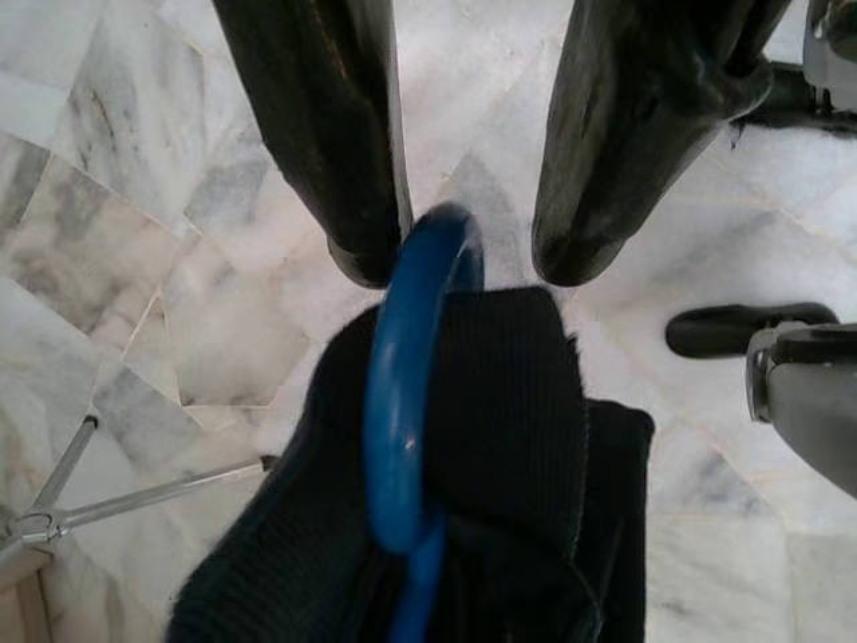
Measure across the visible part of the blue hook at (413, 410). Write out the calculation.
True span ≈ 5.0 cm
Edges: (392, 552), (444, 204)
Span in pixels = √((444 − 392)² + (552 − 204)²) = 352 px
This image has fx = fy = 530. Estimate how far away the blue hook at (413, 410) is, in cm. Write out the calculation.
Distance from the camera = focal length × true span / span in pixels = 530 × 5.0 / 352 = 7.5 cm
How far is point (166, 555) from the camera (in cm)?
99.9
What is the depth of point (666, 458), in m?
0.686
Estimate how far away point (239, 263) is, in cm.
81.5
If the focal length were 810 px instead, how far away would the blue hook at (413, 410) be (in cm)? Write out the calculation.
Distance from the camera = focal length × true span / span in pixels = 810 × 5.0 / 352 = 11.5 cm
